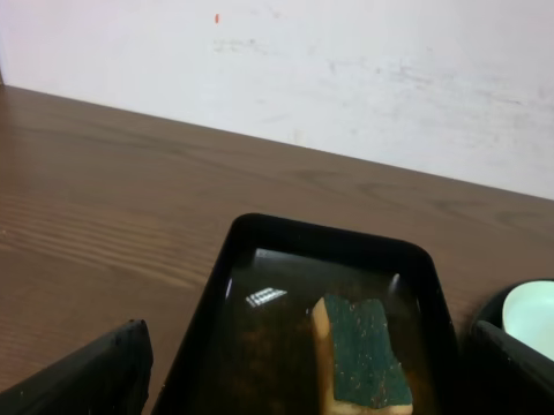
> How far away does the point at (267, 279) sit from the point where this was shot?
338mm.
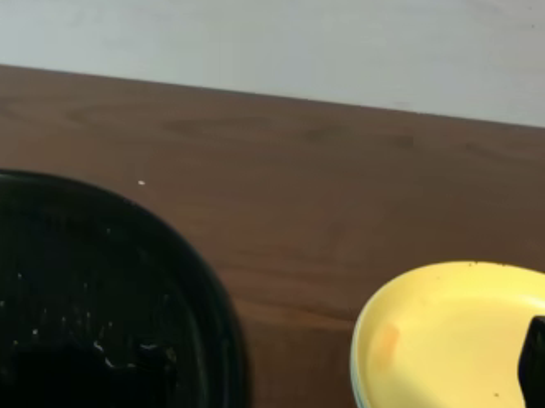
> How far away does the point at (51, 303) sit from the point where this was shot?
319mm.
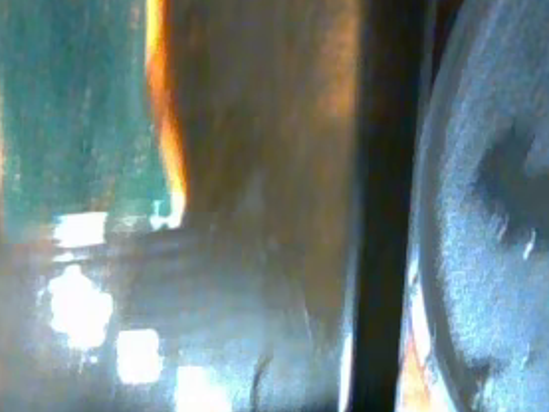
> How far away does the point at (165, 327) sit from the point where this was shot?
223mm.
